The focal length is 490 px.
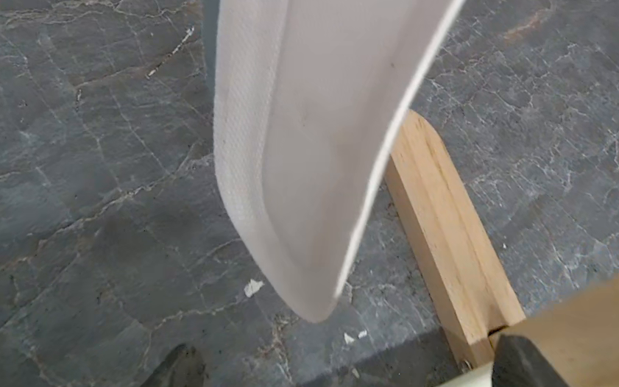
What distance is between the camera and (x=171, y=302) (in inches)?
6.80

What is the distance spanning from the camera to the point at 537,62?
0.294 m

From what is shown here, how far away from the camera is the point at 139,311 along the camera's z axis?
16.9 cm

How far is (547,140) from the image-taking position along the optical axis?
0.263 meters

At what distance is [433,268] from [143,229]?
0.350 feet

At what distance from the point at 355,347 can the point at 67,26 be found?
0.165m

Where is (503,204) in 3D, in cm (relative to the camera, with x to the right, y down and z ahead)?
(9.3, 0.3, 23.3)

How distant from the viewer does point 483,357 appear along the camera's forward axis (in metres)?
0.183

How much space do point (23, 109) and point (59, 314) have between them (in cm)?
7.2

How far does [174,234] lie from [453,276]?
0.104 metres

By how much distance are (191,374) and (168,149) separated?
11.6 cm

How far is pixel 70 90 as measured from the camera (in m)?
0.194

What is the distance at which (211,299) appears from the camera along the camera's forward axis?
0.177m

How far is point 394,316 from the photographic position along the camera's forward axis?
192 mm

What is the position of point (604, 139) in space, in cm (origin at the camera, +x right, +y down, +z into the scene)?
(17.6, -3.1, 27.8)

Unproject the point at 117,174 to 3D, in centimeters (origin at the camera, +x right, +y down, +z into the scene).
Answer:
(-6.8, -0.8, 18.6)

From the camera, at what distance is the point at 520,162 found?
0.249 m

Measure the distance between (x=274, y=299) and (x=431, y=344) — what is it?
0.198ft
